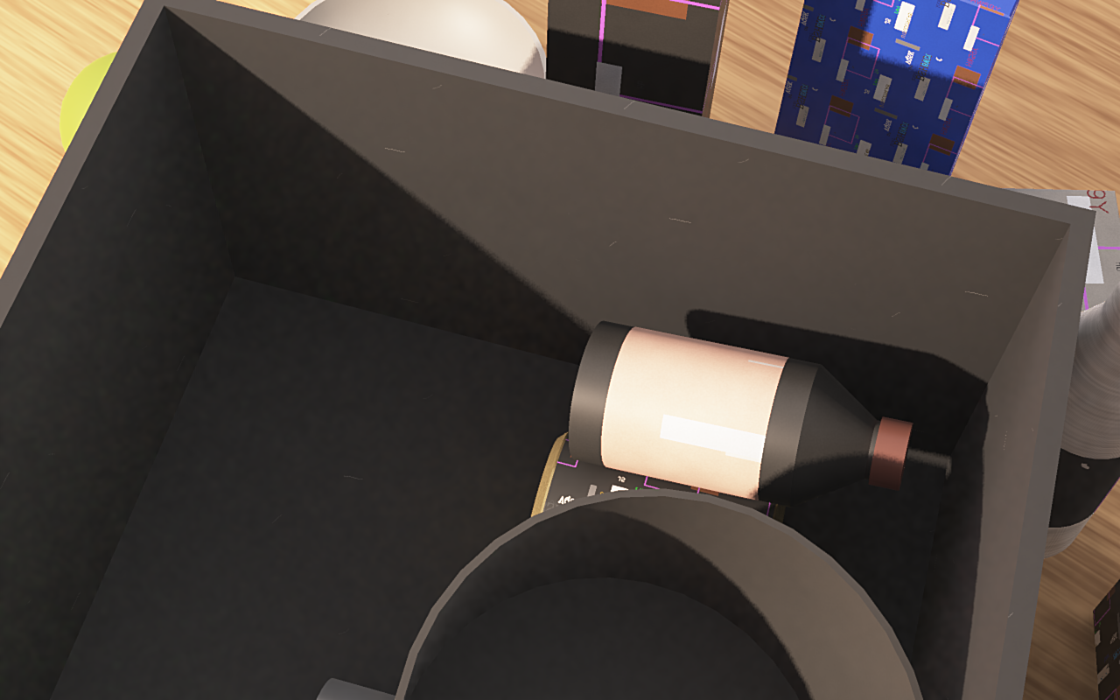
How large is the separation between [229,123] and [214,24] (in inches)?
2.81

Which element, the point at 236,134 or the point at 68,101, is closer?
the point at 236,134

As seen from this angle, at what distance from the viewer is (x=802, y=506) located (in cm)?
85.8

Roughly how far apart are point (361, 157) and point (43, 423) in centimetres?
18.4

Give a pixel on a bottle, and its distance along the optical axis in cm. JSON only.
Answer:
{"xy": [726, 419], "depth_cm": 73.1}

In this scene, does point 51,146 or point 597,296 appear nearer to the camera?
point 597,296

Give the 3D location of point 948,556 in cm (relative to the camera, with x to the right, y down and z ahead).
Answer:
(17.6, 9.4, 78.5)

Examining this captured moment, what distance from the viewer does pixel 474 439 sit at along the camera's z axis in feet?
2.857

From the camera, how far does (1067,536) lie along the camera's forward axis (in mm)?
831

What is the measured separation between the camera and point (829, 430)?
0.729 m

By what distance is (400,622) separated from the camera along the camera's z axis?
32.39 inches

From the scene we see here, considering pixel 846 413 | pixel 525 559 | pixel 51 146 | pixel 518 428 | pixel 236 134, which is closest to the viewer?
pixel 525 559

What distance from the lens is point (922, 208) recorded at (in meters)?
0.701

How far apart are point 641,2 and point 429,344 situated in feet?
0.757

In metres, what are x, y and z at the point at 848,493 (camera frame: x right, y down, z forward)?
(0.144, 0.071, 0.862)

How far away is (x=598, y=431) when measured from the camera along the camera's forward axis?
74.8 centimetres

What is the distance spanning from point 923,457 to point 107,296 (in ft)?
1.336

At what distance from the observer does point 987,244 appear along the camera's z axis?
2.327 feet
